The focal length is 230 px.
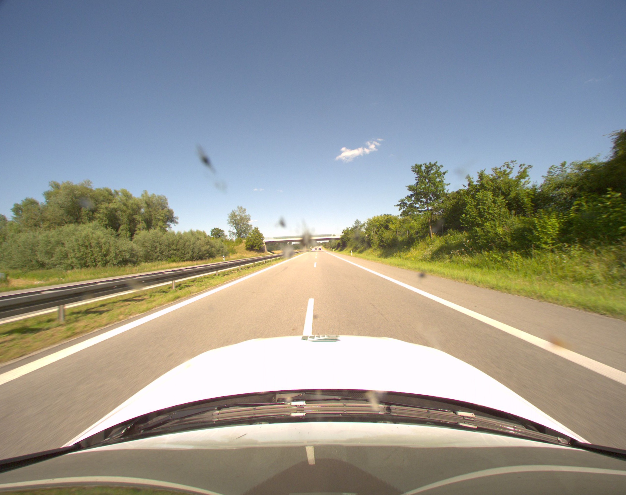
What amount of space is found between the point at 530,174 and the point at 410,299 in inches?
722

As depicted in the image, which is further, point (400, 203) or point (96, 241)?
point (96, 241)

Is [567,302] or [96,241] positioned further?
[96,241]

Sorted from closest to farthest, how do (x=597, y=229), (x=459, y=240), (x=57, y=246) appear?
(x=597, y=229) → (x=459, y=240) → (x=57, y=246)

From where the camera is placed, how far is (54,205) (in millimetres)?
60276

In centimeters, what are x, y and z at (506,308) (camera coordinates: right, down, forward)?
(440, 144, 546)

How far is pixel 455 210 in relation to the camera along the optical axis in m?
24.0

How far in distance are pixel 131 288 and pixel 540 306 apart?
35.4 ft

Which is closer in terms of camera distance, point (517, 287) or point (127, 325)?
point (127, 325)

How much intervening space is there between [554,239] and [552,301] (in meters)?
7.28

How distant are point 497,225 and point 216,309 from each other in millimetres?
16515

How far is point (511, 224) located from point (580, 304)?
989 cm

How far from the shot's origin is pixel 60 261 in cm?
3665

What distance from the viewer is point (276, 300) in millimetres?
6906

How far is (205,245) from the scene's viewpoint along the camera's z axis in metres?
61.6

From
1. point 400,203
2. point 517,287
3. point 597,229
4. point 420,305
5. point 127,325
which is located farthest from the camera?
point 400,203

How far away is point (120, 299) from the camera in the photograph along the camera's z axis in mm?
7571

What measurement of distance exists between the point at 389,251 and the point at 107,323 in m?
32.7

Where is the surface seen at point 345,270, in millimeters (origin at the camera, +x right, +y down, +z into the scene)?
(1848, 1588, 15732)

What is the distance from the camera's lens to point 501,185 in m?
16.9

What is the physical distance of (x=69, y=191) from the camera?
61470 mm

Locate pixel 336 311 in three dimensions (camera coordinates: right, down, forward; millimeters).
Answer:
(442, 1508, 5499)

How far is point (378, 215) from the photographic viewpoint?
4960 centimetres
